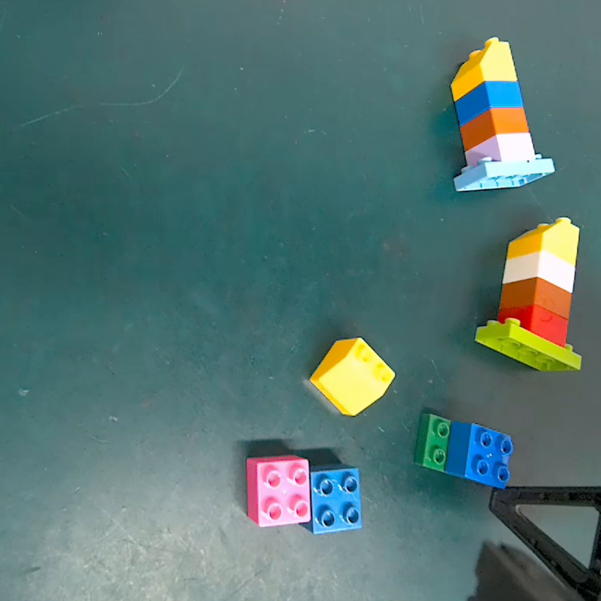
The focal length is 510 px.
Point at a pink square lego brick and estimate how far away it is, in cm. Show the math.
Pixel: (278, 479)
Opposite edges: (248, 492), (310, 490)
Size in the image = sqrt((310 - 248)^2 + (492 - 490)^2) = 62 px
Actual size: about 3.5 cm
Depth = focal length * actual size / size in the image = 510 * 3.5 / 62 = 28.8 cm
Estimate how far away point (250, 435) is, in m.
0.300
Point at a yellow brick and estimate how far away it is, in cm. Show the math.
Pixel: (355, 377)
Opposite edges: (328, 352), (376, 400)
Size in the image = sqrt((376 - 328)^2 + (400 - 352)^2) = 68 px
Actual size: about 3.8 cm
Depth = focal length * actual size / size in the image = 510 * 3.8 / 68 = 28.5 cm
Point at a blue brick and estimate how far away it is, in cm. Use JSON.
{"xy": [334, 482], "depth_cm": 29.7}
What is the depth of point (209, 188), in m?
0.316
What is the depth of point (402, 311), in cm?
34.4
